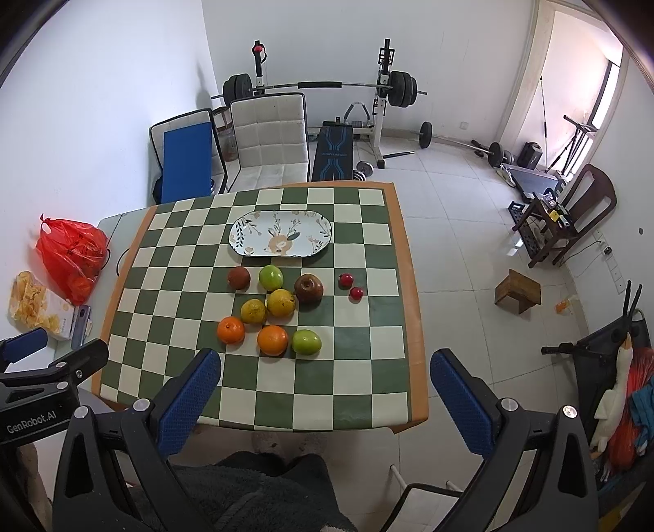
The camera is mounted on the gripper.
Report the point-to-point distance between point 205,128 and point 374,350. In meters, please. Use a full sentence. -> The distance separating point 205,128 and point 374,350 is roughly 1.326 meters.
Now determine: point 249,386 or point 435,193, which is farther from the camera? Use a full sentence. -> Between point 249,386 and point 435,193, the more distant from the lens is point 435,193.
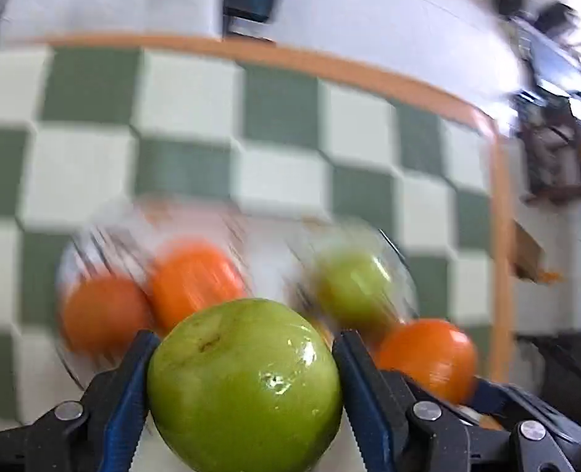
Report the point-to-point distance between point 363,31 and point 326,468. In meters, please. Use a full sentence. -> The distance separating point 363,31 and point 326,468 is roughly 1.485 meters.
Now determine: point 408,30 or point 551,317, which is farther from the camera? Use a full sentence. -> Between point 408,30 and point 551,317, the more distant from the lens is point 551,317.
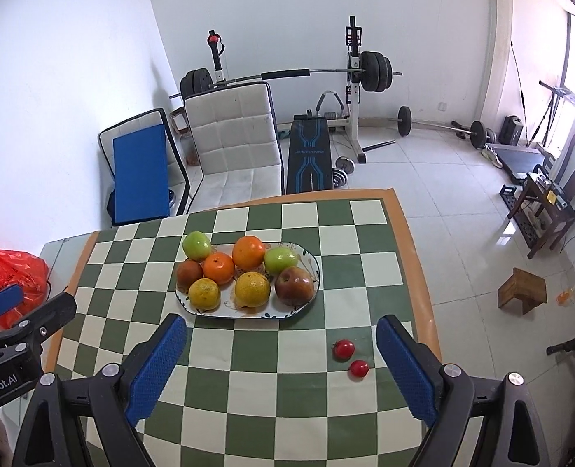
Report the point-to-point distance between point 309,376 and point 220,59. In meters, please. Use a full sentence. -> The distance separating point 309,376 and point 220,59 is roughly 1.979 meters.
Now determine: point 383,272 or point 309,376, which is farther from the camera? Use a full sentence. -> Between point 383,272 and point 309,376, the more distant from the lens is point 383,272.
